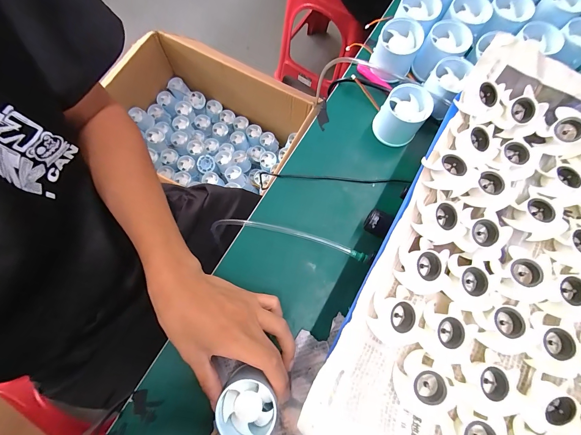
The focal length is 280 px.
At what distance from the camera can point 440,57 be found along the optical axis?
1.120ft

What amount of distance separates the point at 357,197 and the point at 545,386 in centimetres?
22.6

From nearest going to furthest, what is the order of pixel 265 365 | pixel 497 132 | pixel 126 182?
pixel 265 365 → pixel 497 132 → pixel 126 182

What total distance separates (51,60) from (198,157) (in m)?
0.635

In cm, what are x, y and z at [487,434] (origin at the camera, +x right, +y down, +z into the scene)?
(13.5, 14.8, 18.9)

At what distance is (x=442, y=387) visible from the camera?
0.639 feet

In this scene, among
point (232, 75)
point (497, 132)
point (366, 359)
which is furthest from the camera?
point (232, 75)

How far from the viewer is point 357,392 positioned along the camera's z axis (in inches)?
8.02

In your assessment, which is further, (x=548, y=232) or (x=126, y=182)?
(x=126, y=182)

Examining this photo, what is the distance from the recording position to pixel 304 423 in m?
0.189

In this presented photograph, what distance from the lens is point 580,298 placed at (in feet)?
0.711

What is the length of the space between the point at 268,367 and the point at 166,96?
937 millimetres

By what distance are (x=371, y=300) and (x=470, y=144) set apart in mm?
169

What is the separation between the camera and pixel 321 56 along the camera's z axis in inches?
53.65

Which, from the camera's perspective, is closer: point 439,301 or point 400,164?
point 439,301

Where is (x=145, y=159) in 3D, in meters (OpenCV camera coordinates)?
(-0.168, -0.068, 0.324)

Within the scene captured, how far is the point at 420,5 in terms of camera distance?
0.372m

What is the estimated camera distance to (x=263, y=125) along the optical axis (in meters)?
0.933

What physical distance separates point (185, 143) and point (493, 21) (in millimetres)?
782

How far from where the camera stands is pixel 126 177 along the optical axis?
0.295m

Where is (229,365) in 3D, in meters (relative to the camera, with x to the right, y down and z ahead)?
(-0.063, 0.154, 0.289)

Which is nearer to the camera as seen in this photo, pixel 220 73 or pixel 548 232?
pixel 548 232

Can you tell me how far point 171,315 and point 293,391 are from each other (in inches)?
5.65
